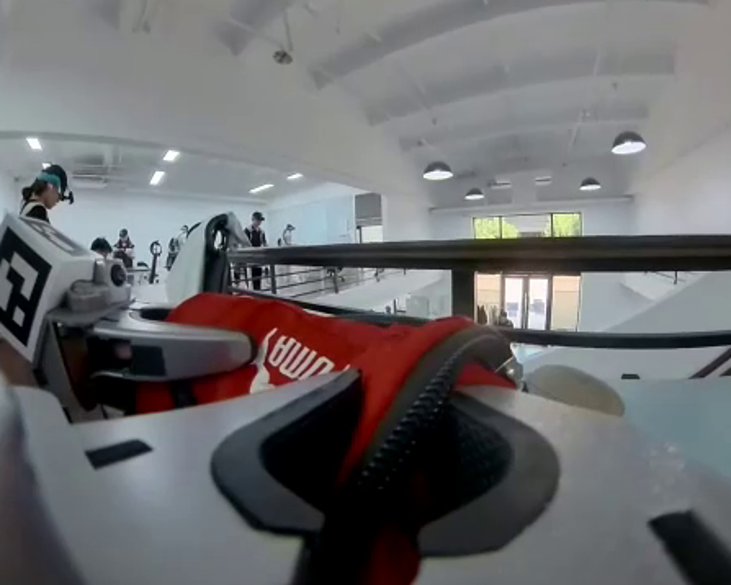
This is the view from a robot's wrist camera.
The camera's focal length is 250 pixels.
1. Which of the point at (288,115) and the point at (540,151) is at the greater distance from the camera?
the point at (540,151)
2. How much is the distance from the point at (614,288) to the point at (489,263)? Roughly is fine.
26 ft
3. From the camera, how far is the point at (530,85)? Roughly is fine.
9 ft
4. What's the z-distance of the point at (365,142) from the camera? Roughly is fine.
15 ft
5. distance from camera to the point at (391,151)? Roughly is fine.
17 ft
